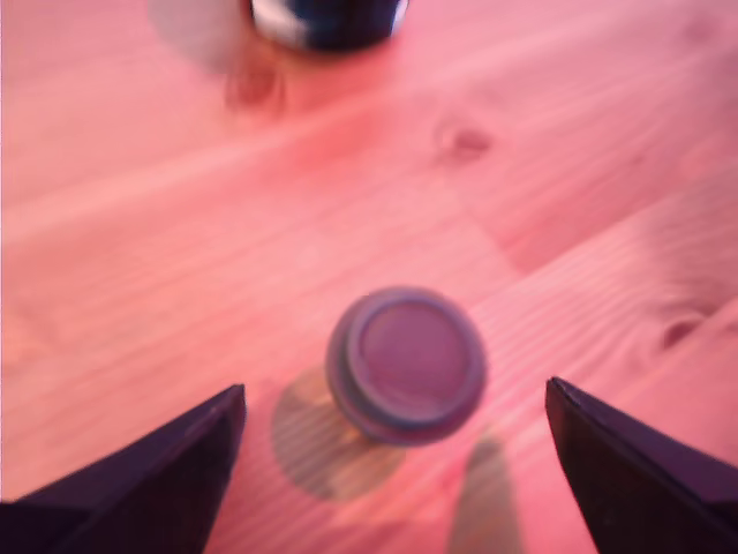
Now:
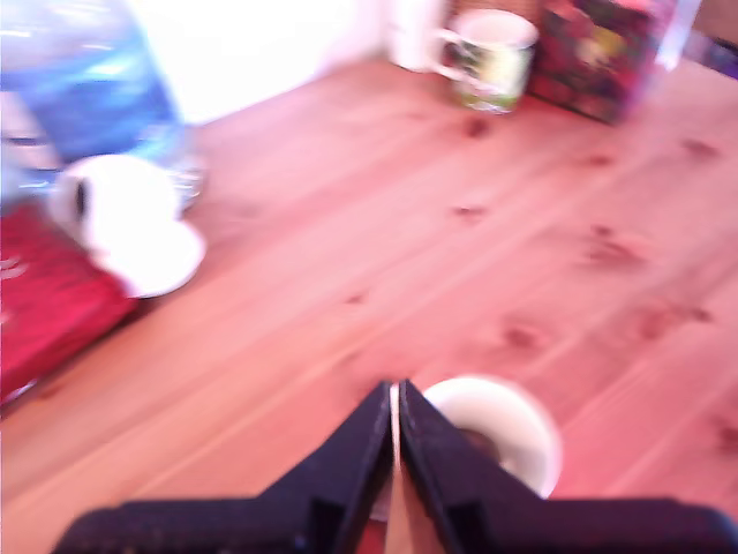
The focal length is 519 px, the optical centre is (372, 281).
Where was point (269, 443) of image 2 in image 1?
out of view
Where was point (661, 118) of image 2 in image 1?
out of view
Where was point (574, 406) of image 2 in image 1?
out of view
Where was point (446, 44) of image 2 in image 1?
out of view
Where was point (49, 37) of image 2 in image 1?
out of view
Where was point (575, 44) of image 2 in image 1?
out of view
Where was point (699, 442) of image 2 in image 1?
[666, 17]
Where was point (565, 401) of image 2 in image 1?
out of view
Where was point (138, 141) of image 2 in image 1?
out of view
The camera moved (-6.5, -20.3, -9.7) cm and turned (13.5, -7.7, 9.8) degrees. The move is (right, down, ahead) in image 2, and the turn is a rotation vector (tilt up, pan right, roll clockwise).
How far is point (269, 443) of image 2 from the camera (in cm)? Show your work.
In image 1: out of view, so can't triangulate
Depth: about 37.1 cm
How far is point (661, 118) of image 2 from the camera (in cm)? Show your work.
In image 1: out of view, so can't triangulate
Depth: about 59.9 cm
